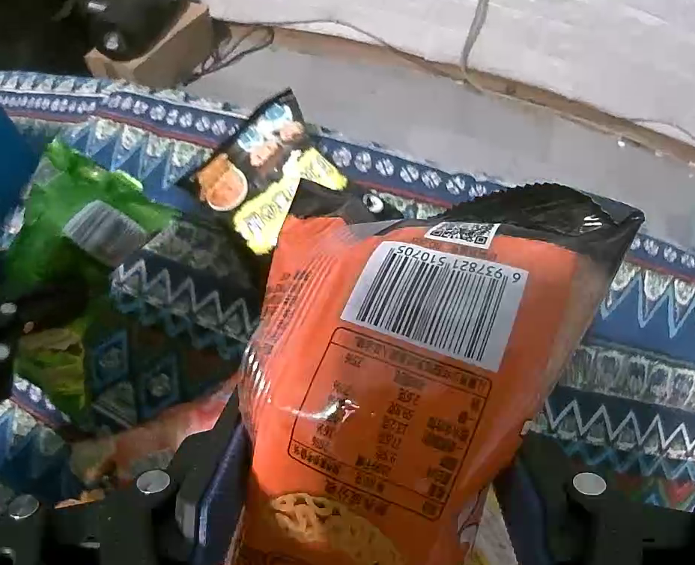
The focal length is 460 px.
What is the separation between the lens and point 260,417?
0.093 m

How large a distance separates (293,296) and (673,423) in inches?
9.36

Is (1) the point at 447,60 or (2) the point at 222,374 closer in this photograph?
(2) the point at 222,374

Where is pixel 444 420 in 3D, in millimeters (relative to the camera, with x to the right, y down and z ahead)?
(18, 25, 81)

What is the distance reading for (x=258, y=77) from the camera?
84.4 cm

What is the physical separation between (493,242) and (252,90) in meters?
0.853

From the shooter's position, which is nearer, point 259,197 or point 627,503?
point 627,503

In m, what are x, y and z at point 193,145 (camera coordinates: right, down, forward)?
(-0.103, -0.091, 0.288)

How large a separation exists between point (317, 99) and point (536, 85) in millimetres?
407

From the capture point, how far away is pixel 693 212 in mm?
665

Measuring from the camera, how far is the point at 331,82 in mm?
820

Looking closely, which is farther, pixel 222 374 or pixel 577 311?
pixel 222 374

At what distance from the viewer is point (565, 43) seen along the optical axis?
0.635 meters

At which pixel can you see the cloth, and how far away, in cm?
(691, 386), 21.3 cm

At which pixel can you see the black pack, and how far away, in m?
(257, 176), 0.247 m

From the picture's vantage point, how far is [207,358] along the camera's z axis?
250 mm

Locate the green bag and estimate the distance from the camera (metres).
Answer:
(85,236), 0.170 metres

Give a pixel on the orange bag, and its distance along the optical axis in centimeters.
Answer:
(399,393), 8.4 centimeters

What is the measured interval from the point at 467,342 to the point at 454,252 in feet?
0.065

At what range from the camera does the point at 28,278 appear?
6.45 inches

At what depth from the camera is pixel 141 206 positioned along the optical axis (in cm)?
18.3
